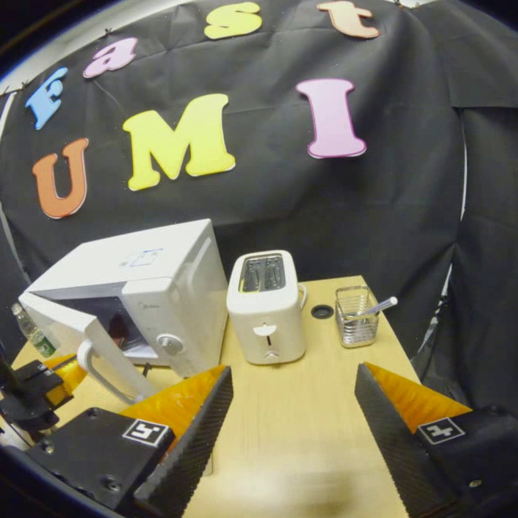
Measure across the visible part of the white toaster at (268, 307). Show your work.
Actual size ~ 12.2 cm
Edges: (227, 307), (302, 307)
Size in the image = 302 - 227 = 75 px
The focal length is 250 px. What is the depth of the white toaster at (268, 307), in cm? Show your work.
Distance from the camera = focal length * actual size / size in the image = 250 * 12.2 / 75 = 40.7 cm
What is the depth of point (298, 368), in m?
0.437
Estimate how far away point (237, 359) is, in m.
0.472
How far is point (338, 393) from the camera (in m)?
0.373
